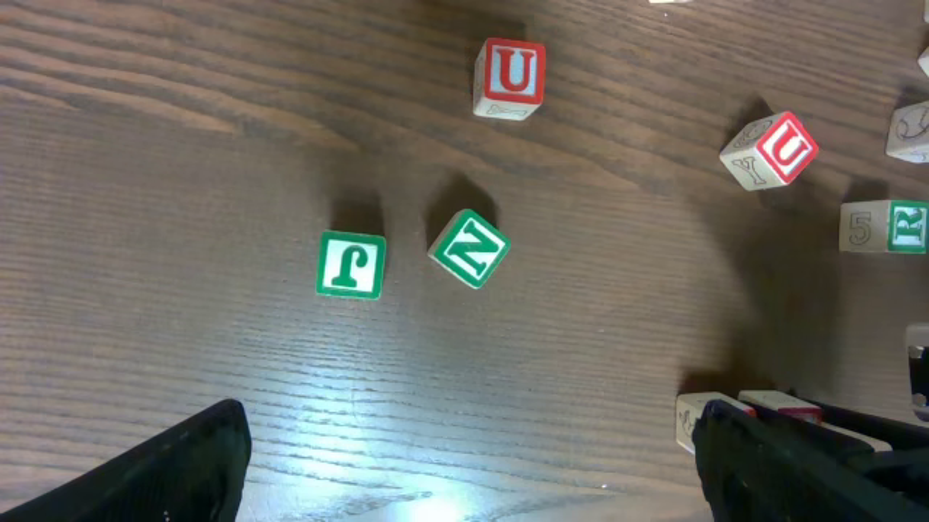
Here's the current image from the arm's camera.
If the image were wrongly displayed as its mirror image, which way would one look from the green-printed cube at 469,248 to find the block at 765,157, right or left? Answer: left
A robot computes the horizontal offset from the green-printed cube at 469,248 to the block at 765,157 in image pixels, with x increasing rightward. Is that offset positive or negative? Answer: positive
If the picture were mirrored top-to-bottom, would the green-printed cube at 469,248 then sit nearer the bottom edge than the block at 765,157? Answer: no
